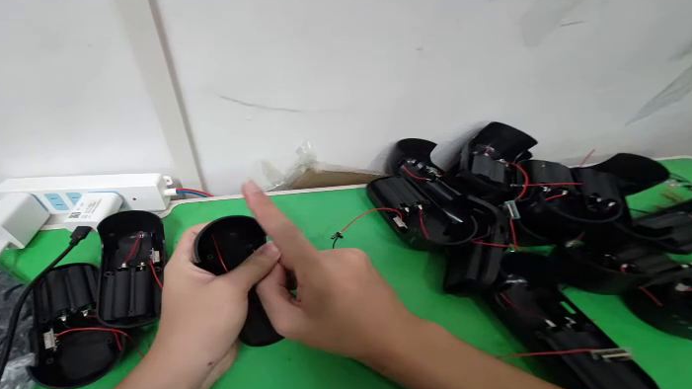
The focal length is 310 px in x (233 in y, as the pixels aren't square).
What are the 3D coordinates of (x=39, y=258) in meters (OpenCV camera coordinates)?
(-0.327, 0.093, 0.257)

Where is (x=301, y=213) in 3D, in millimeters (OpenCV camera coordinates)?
(-54, 29, 366)

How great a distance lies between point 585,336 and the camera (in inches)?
11.73

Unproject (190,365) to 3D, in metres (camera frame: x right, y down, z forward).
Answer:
(-0.090, 0.134, 0.162)

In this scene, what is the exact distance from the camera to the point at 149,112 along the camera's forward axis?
25.9 cm

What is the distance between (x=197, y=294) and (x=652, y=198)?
1.869ft

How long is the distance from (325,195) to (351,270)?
0.218m

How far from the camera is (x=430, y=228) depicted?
1.249 feet

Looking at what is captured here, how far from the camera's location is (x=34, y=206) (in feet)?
0.853

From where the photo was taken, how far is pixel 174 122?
0.277m

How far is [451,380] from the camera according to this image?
0.202 metres

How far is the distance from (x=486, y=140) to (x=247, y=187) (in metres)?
0.366

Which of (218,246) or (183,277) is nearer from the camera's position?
(183,277)

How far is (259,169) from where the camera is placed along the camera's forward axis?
38.9 cm

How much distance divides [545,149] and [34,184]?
683 mm

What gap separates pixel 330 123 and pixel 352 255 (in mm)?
230

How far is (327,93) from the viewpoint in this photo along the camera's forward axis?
0.335m

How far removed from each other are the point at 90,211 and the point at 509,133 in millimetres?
499

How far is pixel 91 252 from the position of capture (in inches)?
10.88
